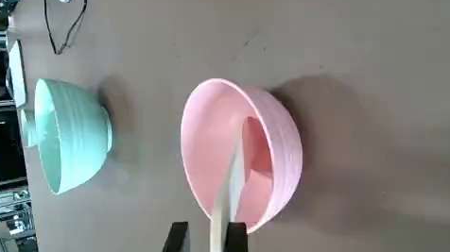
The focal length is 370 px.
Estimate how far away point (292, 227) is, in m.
0.307
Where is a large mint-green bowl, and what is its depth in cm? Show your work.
Location: (72, 122)
Endpoints: (67, 83), (81, 183)
Size in pixels = √((81 - 67)² + (183 - 83)²) = 101 px
Actual size ≈ 16.5 cm
Depth = focal length × actual size / size in pixels = 370 × 16.5 / 101 = 60.4 cm
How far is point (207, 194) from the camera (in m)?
0.315
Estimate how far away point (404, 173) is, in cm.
22.4
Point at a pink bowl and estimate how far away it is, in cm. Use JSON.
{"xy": [219, 106], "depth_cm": 31.5}
